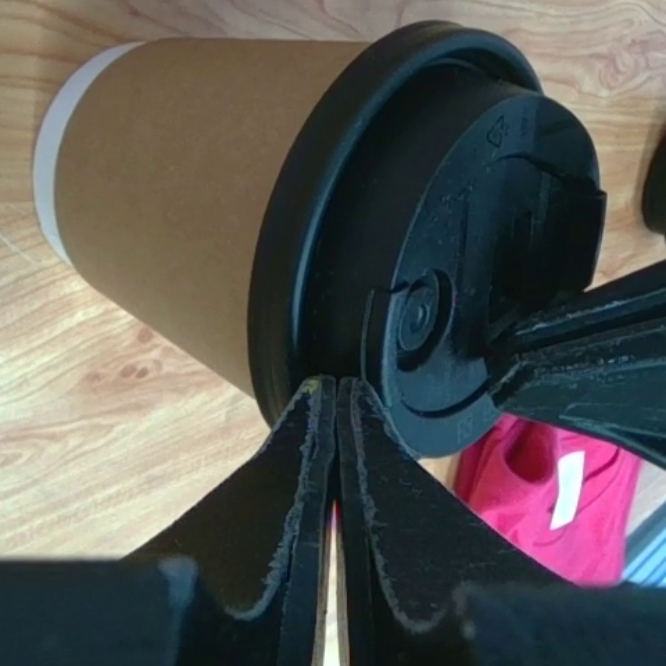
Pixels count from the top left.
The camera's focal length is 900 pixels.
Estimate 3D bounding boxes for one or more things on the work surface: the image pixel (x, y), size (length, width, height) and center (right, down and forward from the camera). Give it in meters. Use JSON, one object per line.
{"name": "brown paper cup", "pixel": [157, 164], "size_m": [0.063, 0.014, 0.075], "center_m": [-0.038, -0.034, 0.181]}

